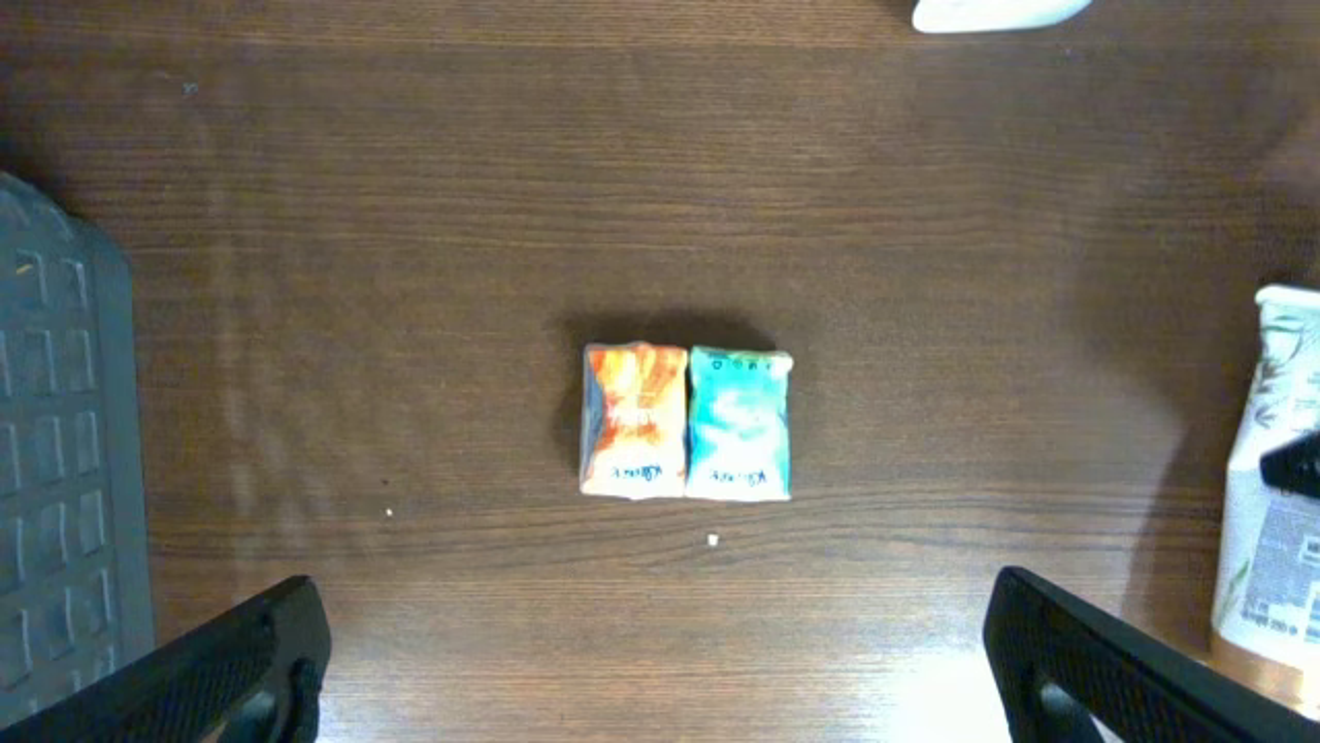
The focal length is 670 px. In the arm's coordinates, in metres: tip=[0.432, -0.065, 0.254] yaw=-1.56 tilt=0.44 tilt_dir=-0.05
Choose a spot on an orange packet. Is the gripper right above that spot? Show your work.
Orange packet: at (634, 395)
Where the gripper would land: (646, 433)
Gap right in the image ≈ -0.006 m
Gap up in the image ≈ 0.018 m
Image right, in the arm's axes = (cos(yaw), sin(yaw)) = (cos(-1.56), sin(-1.56)) = (0.011, -1.000)
Image up, in the arm's axes = (-sin(yaw), cos(yaw)) = (1.000, 0.011)
Move = gap right · image right + gap up · image up = -0.006 · (0.011, -1.000) + 0.018 · (1.000, 0.011) = (0.018, 0.006) m
Goal = tip + move = (0.432, -0.065) + (0.018, 0.006) = (0.450, -0.059) m
Distance to move = √(0.018² + 0.006²) = 0.019 m
Lined up (within 0.02 m)? 0.019 < 0.02, so yes
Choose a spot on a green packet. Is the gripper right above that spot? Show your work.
Green packet: at (739, 378)
Where the gripper would land: (646, 433)
Gap right in the image ≈ 0.045 m
Gap up in the image ≈ 0.027 m
Image right, in the arm's axes = (cos(yaw), sin(yaw)) = (cos(-1.56), sin(-1.56)) = (0.011, -1.000)
Image up, in the arm's axes = (-sin(yaw), cos(yaw)) = (1.000, 0.011)
Move = gap right · image right + gap up · image up = 0.045 · (0.011, -1.000) + 0.027 · (1.000, 0.011) = (0.027, -0.045) m
Goal = tip + move = (0.432, -0.065) + (0.027, -0.045) = (0.459, -0.110) m
Distance to move = √(0.027² + (-0.045)²) = 0.052 m
Lined up (within 0.02 m)? 0.052 ≥ 0.02, so no
